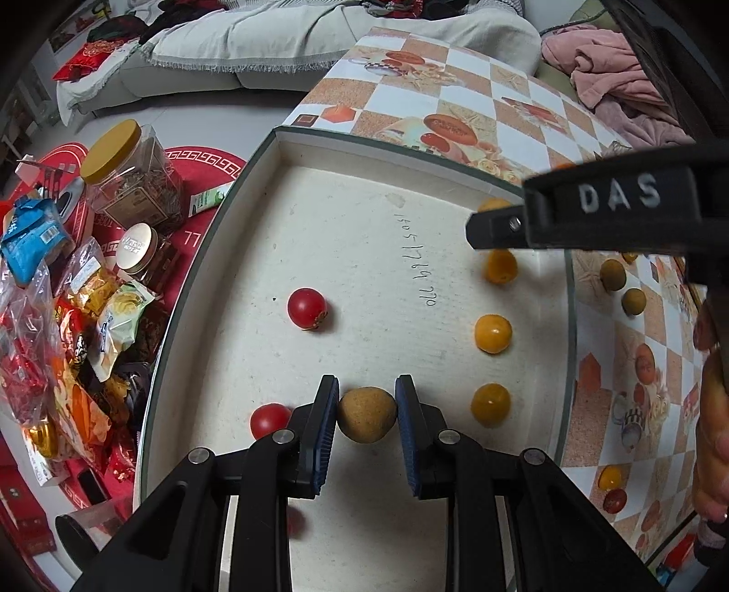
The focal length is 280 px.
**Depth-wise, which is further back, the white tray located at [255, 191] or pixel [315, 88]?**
pixel [315, 88]

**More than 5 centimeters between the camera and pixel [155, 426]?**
yes

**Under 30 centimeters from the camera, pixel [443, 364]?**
yes

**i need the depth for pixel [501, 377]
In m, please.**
approximately 0.153 meters

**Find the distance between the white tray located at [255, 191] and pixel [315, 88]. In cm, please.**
approximately 17.0 centimeters

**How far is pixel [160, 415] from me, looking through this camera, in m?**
approximately 0.104 meters

